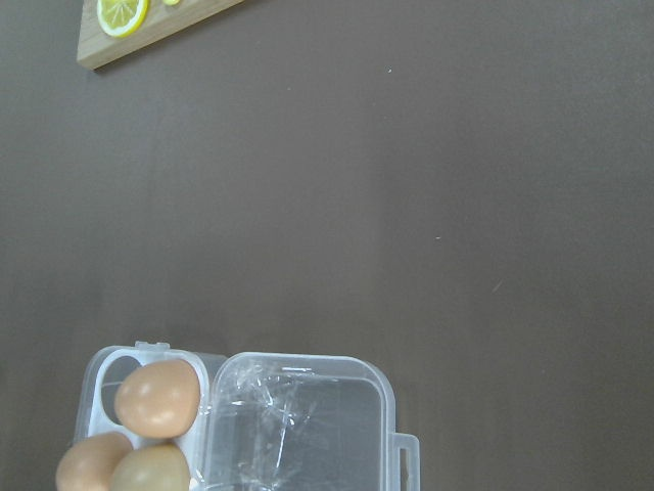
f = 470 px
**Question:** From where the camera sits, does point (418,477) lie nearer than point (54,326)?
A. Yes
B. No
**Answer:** A

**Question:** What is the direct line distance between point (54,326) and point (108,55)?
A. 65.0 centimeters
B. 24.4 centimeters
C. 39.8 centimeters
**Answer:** B

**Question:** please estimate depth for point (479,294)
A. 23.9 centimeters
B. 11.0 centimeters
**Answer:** A

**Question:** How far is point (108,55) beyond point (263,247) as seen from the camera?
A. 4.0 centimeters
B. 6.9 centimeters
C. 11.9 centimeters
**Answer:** C

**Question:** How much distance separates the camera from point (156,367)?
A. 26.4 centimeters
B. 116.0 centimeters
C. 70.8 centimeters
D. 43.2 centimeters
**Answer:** A

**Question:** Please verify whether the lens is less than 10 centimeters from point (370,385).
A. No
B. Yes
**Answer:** A

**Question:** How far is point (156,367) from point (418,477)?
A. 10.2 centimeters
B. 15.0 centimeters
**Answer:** B

